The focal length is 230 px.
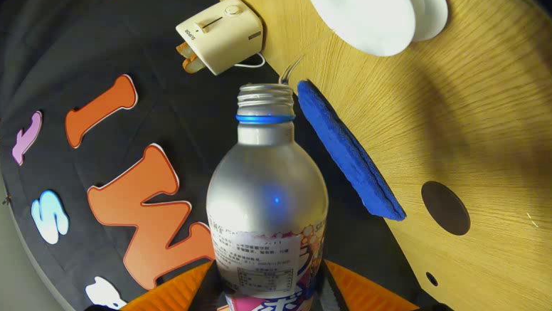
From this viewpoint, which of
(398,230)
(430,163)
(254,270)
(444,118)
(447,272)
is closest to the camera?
(254,270)

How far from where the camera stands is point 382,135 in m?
0.297

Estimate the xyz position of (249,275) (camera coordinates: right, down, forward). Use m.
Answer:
(-0.012, 0.065, 0.095)

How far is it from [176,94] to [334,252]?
60.8cm

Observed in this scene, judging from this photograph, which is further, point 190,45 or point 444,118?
point 190,45

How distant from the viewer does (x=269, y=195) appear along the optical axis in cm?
9.0

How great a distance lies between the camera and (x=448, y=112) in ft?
0.514

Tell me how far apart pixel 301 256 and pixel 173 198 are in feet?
1.540

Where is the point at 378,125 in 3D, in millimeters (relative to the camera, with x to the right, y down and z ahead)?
(141, -49, 290)

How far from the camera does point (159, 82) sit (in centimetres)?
54.0

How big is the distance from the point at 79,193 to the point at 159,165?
1.076 ft

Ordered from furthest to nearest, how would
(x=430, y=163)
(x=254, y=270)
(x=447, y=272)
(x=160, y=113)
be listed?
1. (x=160, y=113)
2. (x=447, y=272)
3. (x=430, y=163)
4. (x=254, y=270)

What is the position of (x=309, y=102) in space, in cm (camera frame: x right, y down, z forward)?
(6.3, -11.4, 42.0)

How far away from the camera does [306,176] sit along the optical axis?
100 millimetres

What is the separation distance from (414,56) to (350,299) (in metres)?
0.205

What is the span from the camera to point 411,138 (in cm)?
23.4

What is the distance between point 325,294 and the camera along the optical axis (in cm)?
10.7

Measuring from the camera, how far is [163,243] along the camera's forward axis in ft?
1.525

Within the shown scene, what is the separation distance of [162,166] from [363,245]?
1.754 ft

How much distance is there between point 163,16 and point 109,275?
855 mm

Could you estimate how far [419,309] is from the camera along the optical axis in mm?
61

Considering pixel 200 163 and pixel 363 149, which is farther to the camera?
pixel 200 163
